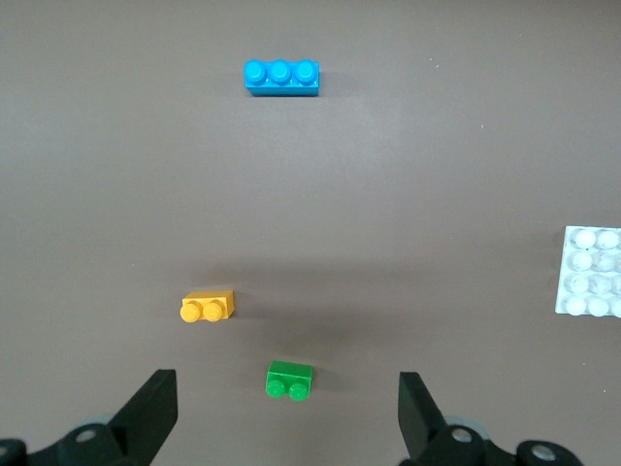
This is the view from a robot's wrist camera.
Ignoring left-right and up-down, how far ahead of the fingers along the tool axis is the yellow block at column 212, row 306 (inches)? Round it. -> 13 inches.
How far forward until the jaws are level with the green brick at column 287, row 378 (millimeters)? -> 351 millimeters.
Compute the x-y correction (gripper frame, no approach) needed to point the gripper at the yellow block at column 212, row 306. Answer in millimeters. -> Left 126 millimeters, down 60 millimeters.
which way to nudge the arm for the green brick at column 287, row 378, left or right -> Left.
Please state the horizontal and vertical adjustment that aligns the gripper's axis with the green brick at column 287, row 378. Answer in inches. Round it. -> Left 1 inch, down 7 inches.
